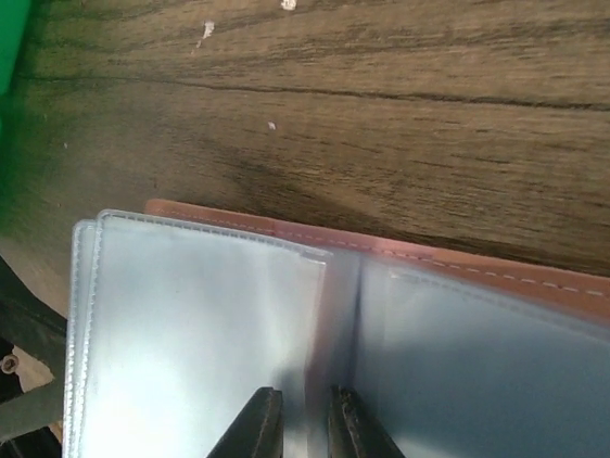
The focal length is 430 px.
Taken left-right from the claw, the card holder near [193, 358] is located 3.0 cm to the left.
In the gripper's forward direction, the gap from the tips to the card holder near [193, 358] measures 1.7 cm.
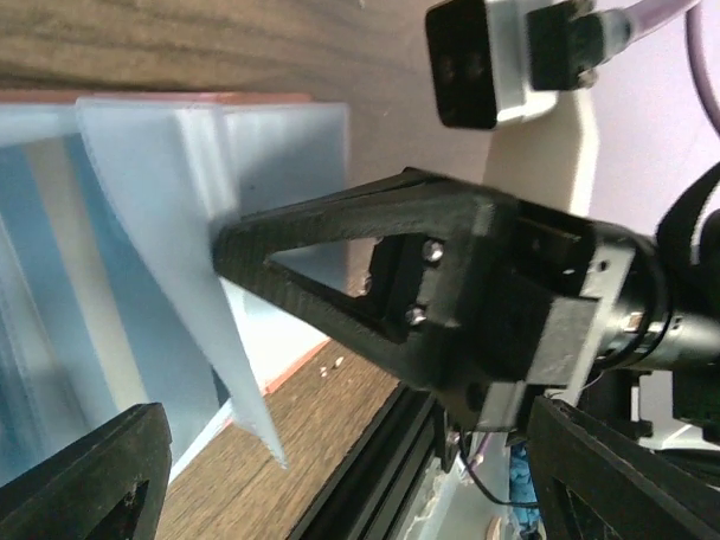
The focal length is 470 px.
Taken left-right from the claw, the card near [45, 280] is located 6.6 cm to the left.
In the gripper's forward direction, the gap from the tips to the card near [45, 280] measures 1.7 cm.
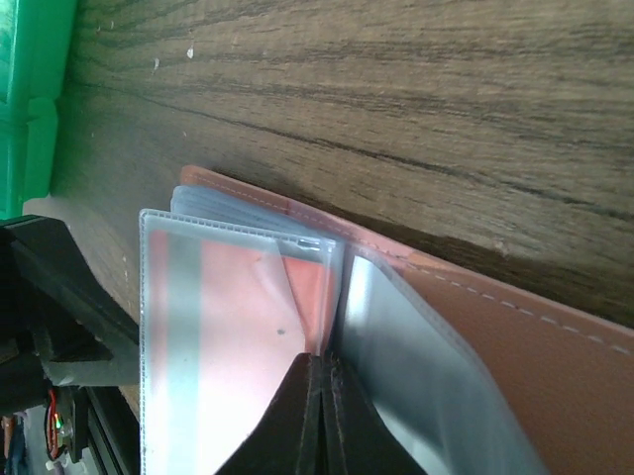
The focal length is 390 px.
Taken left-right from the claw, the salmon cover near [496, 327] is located 3.1 cm to the right.
